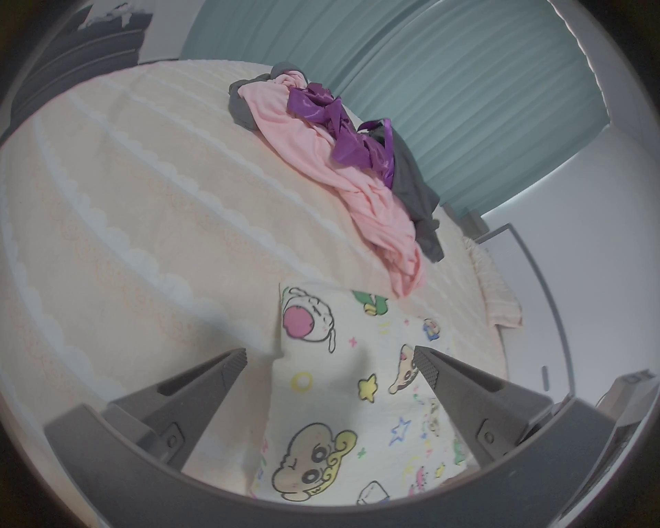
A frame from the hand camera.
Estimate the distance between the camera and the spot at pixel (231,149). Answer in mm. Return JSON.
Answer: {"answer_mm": 174}
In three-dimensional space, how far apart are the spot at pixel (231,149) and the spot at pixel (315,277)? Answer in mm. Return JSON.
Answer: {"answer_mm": 182}
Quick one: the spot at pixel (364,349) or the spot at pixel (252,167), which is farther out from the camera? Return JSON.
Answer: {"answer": "spot at pixel (252,167)"}
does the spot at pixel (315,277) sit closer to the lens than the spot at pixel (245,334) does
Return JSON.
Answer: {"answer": false}
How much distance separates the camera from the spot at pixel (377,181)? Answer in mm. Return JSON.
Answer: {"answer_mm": 290}
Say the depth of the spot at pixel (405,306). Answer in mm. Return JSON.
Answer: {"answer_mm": 251}
